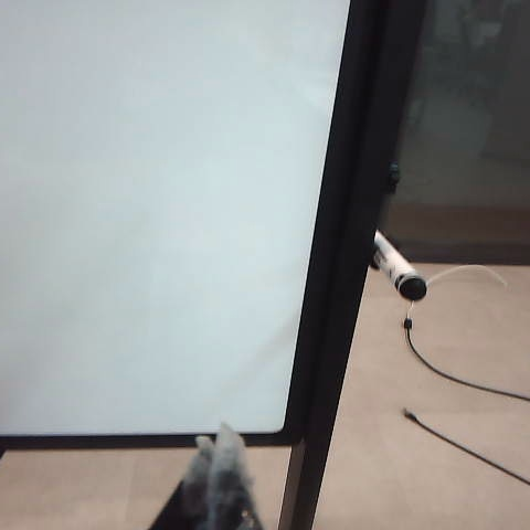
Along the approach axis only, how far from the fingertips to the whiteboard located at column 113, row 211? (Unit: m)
Approx. 0.210 m.
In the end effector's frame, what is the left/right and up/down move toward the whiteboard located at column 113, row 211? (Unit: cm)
The sideways and vertical offset from the gripper's axis to the whiteboard located at column 113, row 211 is 8.5 cm to the left and 4.9 cm down.
